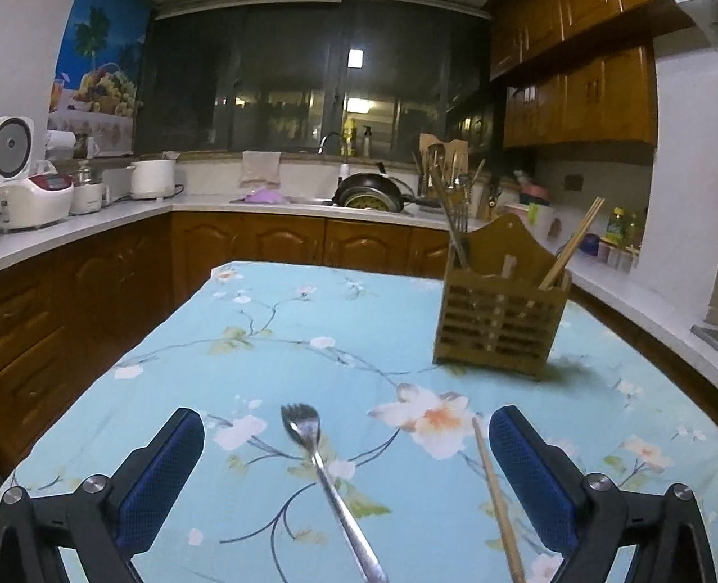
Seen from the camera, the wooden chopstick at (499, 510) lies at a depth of 8.1 in.
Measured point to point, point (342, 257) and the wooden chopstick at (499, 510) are 50.5 in apart.
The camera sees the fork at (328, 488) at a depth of 8.8 in.
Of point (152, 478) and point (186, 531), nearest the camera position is point (152, 478).
